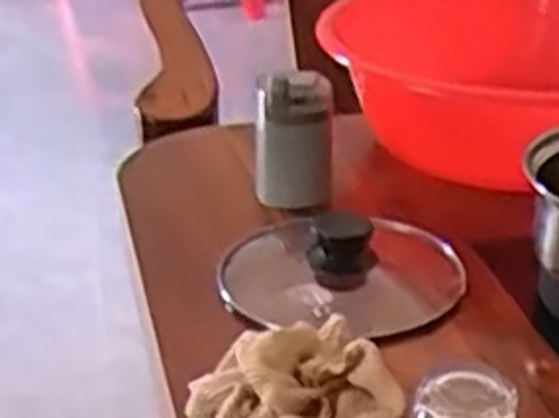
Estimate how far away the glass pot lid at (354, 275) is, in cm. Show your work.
Edges: (220, 261), (467, 286)
Physical size ≈ 15.8 cm
Size in pixels = √((467 − 220)² + (286 − 261)²) = 248 px
Focal length ≈ 1110 px
Depth = focal length × physical size / size in pixels = 1110 × 15.8 / 248 = 70.7 cm
